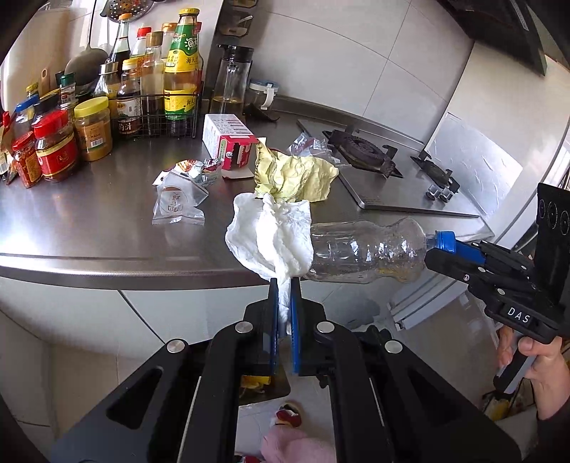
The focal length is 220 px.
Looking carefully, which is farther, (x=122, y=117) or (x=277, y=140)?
(x=277, y=140)

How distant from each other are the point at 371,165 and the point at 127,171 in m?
0.528

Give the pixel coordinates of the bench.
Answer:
(89, 232)

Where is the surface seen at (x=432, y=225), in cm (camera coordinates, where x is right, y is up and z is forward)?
(33.9, 0.7, 42.3)

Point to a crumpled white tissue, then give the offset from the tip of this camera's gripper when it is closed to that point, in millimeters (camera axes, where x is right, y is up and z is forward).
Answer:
[273, 237], offset (-7, 30, -1)

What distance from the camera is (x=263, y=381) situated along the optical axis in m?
0.605

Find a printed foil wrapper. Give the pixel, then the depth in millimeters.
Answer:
(194,169), 233 millimeters

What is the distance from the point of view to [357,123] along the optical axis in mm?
751

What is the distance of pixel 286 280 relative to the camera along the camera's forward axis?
0.113 m

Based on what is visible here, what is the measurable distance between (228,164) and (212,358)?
31.5cm

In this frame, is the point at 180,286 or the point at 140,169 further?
the point at 140,169

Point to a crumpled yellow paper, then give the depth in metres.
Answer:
(296,175), 0.306 metres

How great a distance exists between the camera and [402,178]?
0.527 m

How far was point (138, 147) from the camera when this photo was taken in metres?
0.328

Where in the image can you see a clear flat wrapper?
[178, 205]

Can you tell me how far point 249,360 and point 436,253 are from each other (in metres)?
0.153

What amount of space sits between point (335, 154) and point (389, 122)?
0.553 m

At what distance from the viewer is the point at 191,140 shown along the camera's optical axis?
0.384 metres

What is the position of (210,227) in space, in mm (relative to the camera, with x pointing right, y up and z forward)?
(-91, 3, 254)

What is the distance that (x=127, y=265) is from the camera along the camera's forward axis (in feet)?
0.605

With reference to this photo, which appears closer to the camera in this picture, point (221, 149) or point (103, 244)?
point (103, 244)

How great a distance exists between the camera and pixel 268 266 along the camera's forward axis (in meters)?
0.120
